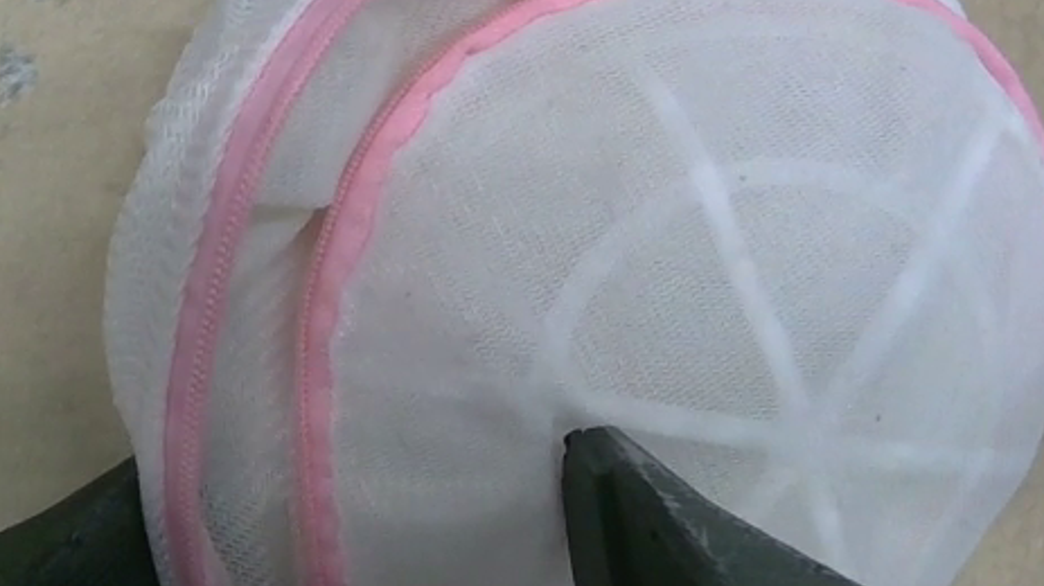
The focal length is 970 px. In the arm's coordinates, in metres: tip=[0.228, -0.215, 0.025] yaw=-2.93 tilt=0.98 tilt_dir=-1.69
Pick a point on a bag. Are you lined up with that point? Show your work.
Bag: pixel (733, 258)
Spot straight below the gripper: (392, 450)
Error right in the picture ≈ 0.046 m
Error up in the picture ≈ 0.029 m
Picture right, in the arm's axes = (cos(yaw), sin(yaw)) = (cos(-2.93), sin(-2.93)) = (-0.978, -0.210)
Picture up, in the arm's axes = (-sin(yaw), cos(yaw)) = (0.210, -0.978)
Move = error right × picture right + error up × picture up = 0.046 × (-0.978, -0.210) + 0.029 × (0.210, -0.978) = (-0.039, -0.038) m
New position = tip + move = (0.228, -0.215) + (-0.039, -0.038) = (0.189, -0.253) m
Length of the move = √((-0.039)² + (-0.038)²) = 0.054 m
Lined up (within 0.02 m)? 0.054 ≥ 0.02, so no
